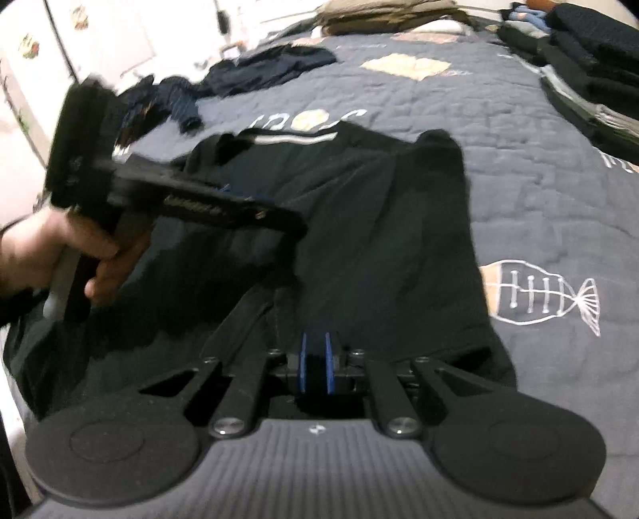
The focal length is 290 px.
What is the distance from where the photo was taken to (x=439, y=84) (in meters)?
0.466

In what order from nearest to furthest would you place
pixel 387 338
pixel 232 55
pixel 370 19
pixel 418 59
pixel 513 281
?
pixel 387 338, pixel 513 281, pixel 418 59, pixel 370 19, pixel 232 55

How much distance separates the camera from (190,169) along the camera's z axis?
1.165ft

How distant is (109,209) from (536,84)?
801 millimetres

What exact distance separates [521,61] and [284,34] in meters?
1.207

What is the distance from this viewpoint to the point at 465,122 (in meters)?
0.339

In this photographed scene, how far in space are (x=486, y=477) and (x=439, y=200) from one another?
225 millimetres

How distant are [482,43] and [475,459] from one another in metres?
1.301

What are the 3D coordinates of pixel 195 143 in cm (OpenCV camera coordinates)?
(-21.7, -22.7, 47.4)

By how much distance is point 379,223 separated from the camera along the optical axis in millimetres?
229

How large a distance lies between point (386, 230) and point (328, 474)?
0.198 m

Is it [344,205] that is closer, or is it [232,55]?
[344,205]

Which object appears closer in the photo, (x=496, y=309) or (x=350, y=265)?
(x=496, y=309)

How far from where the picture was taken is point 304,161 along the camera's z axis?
13.23 inches

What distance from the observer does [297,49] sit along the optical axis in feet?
2.343

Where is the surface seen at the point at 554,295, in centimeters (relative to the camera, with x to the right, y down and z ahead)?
(17.7, 2.0, 16.7)

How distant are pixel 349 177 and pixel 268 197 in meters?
0.087

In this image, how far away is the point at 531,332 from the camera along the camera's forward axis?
0.518ft

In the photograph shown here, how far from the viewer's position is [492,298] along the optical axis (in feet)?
0.591

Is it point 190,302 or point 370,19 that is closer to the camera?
point 190,302

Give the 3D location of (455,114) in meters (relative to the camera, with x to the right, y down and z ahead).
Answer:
(0.204, -0.226, 0.359)

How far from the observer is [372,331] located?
0.163 metres

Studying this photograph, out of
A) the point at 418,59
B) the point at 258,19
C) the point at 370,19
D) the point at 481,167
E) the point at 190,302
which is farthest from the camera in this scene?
the point at 258,19
